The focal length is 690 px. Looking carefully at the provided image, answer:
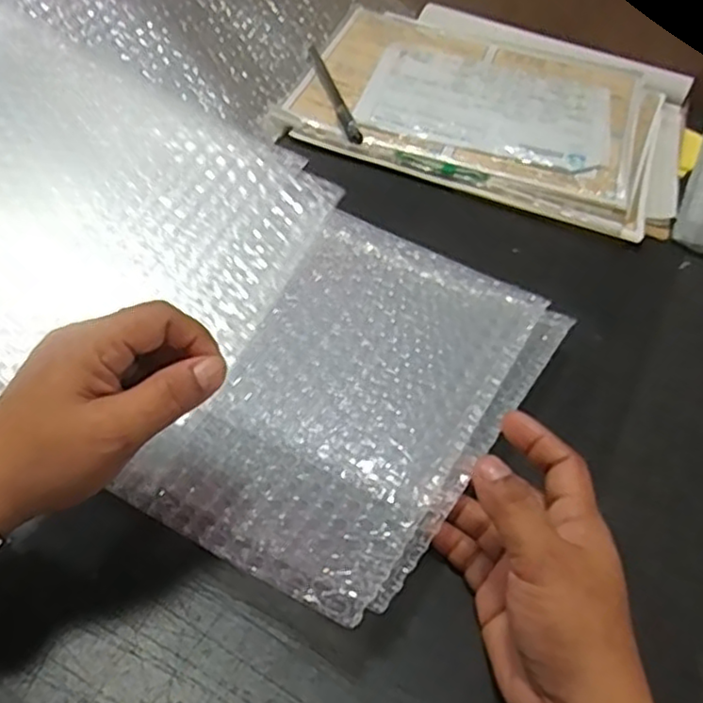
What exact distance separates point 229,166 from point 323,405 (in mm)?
181

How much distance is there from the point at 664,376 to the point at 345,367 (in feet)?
0.73

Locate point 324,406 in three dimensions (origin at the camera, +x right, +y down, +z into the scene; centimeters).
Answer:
(-1.4, 2.9, 36.6)

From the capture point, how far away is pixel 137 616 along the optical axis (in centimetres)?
31.9

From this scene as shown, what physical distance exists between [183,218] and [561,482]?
266 millimetres

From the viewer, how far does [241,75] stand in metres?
0.59

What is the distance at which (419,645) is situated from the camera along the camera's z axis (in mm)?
321

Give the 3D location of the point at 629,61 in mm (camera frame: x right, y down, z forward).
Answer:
(277, -288, 682)

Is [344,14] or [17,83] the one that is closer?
[17,83]

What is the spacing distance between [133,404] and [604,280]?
0.37 metres

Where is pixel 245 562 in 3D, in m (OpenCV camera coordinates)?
(-0.048, 0.096, 0.314)

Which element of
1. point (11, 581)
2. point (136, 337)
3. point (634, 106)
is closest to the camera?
point (136, 337)

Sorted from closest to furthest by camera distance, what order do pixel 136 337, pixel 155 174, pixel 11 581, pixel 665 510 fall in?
pixel 136 337 → pixel 11 581 → pixel 665 510 → pixel 155 174

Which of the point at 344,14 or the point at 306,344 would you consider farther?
the point at 344,14

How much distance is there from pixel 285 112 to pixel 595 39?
0.34 meters

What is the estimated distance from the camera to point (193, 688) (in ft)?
0.99

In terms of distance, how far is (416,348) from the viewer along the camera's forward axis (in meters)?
0.38

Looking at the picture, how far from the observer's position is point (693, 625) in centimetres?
34.2

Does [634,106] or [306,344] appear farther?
[634,106]

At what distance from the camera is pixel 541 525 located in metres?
0.28

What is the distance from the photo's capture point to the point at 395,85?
2.085ft

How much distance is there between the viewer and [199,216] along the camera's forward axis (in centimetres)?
42.3
